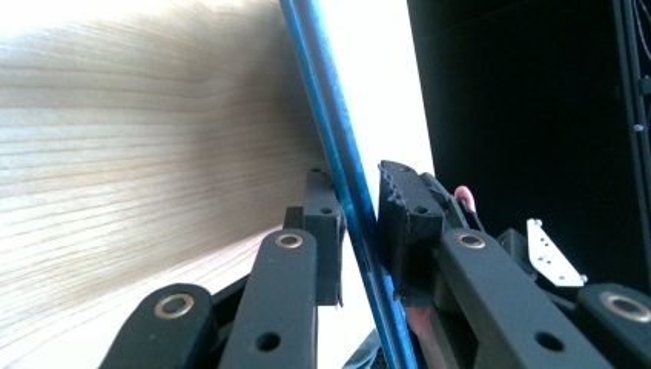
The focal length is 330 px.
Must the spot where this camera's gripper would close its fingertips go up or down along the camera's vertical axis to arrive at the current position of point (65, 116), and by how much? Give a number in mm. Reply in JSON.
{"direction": "up", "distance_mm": 33}

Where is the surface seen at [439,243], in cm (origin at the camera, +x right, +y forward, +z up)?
(2.6, 7.6, -1.3)

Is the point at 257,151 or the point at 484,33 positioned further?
the point at 484,33

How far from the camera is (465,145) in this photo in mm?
1274

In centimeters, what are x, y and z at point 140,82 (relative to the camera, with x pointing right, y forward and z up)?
(-10.1, 18.0, 5.6)

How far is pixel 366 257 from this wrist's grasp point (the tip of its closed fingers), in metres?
0.023

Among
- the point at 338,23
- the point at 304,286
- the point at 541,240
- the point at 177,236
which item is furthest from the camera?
the point at 338,23

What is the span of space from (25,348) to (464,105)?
1336mm

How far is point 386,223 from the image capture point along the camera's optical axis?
95mm

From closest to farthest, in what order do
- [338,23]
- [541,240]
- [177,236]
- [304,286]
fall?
[304,286]
[177,236]
[541,240]
[338,23]

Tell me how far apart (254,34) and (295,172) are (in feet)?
0.375

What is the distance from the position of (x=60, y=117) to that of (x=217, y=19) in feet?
0.413

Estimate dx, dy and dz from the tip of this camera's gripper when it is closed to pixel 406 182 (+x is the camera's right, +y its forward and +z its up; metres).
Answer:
(0.014, -0.014, 0.003)

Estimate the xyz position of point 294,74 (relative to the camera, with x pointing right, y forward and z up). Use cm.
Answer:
(-2.8, 29.7, 9.8)

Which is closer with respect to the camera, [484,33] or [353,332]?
[353,332]

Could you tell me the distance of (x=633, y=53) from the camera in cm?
103.9

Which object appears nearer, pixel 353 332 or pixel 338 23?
pixel 353 332

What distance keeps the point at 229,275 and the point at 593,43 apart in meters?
1.348

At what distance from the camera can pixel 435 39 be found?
4.093ft

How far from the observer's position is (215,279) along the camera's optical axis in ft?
0.679

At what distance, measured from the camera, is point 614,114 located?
42.18 inches

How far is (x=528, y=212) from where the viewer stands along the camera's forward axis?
123.0 centimetres

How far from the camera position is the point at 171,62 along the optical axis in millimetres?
197

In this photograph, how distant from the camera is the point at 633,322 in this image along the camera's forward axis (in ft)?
0.175

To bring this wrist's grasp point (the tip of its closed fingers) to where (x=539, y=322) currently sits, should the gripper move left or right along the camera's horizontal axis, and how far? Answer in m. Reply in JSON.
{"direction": "right", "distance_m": 0.023}

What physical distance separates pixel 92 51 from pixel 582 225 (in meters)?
1.453

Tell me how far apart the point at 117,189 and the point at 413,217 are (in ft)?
0.496
